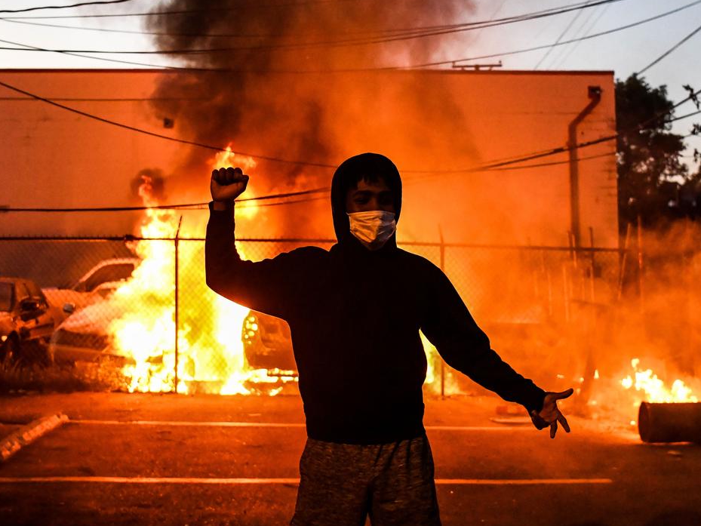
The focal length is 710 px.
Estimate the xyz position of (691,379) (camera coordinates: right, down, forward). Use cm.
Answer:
(442, 151, 917)

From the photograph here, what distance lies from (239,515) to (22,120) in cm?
1841

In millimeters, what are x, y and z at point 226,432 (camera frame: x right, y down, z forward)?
(-1302, 1786, 7476)

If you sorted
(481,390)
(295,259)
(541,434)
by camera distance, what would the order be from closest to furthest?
(295,259) < (541,434) < (481,390)

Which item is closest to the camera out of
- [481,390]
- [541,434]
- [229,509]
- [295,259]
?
[295,259]

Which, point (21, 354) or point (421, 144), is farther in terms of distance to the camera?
point (421, 144)

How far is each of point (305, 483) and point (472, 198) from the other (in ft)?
57.9

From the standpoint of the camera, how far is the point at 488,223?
63.9 feet

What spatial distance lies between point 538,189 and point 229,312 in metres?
10.9

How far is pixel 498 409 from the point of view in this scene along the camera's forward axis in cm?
893

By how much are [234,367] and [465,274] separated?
8.36 metres

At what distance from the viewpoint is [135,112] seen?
64.8 feet

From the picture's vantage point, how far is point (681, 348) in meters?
9.93

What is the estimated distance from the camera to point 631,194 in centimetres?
3500

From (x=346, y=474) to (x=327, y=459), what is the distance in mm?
76

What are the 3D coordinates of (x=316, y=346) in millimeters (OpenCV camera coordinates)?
(-110, 272, 2307)

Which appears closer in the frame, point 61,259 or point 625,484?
point 625,484

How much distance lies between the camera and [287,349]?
10.5 metres

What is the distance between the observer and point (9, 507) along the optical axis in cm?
488

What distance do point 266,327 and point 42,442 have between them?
431 cm

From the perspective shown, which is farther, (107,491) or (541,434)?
(541,434)

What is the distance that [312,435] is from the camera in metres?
2.35

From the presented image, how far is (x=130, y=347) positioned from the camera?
10.3 metres
